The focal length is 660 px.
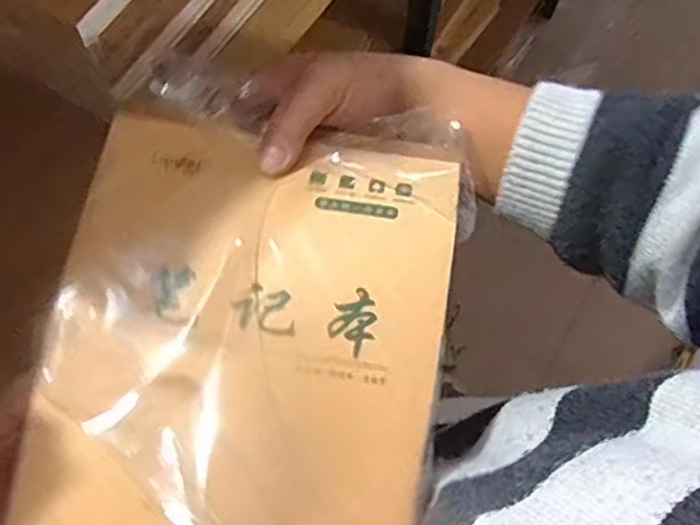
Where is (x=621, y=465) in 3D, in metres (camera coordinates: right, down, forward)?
(0.105, 0.079, 0.246)

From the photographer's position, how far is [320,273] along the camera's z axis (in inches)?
12.69

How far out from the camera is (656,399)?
0.27 meters

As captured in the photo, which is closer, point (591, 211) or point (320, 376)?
point (320, 376)

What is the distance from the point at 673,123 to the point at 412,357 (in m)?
0.18

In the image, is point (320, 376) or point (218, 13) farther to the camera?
point (218, 13)

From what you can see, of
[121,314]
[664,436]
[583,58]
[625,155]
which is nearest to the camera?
[664,436]

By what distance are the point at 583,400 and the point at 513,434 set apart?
48mm

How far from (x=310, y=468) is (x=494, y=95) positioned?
226mm

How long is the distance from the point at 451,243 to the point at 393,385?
7.6 centimetres

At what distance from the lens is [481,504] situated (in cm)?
27.7

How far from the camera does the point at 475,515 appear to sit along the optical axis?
0.883 ft

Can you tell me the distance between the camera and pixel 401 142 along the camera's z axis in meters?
0.35

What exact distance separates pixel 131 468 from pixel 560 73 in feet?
5.56

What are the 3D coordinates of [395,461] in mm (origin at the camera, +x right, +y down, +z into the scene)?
(22, 96, 310)

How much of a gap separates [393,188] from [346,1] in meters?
0.55

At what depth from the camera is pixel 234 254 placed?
32.2 cm

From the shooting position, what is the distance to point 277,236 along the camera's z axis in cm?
32.7

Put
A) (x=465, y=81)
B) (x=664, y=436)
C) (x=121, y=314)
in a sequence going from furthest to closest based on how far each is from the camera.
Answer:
(x=465, y=81)
(x=121, y=314)
(x=664, y=436)

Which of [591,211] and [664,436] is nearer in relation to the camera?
[664,436]

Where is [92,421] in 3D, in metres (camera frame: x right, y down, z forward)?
(-0.115, 0.071, 0.290)

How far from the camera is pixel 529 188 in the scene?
36.9 cm

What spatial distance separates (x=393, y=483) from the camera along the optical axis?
0.31 metres
